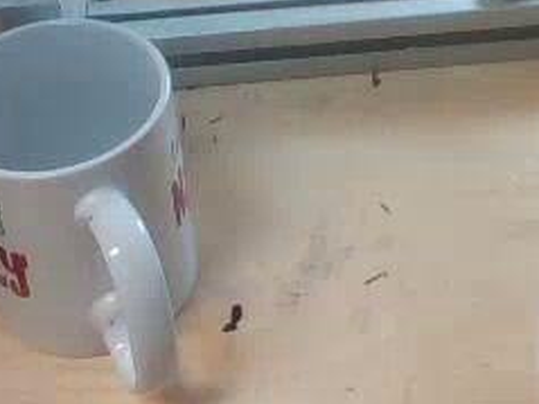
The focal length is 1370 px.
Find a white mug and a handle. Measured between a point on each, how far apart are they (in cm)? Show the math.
White mug: at (57, 127), depth ≈ 51.7 cm
Handle: at (134, 317), depth ≈ 43.6 cm
Gap in the image plane ≈ 6.8 cm
Depth gap = 51.7 − 43.6 = 8.1 cm
Total distance = √(gap in the image plane² + depth gap²) = √(6.8² + 8.1²) = 10.6 cm
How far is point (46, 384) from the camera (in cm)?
49.4
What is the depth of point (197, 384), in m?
0.487
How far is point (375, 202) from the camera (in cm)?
54.6
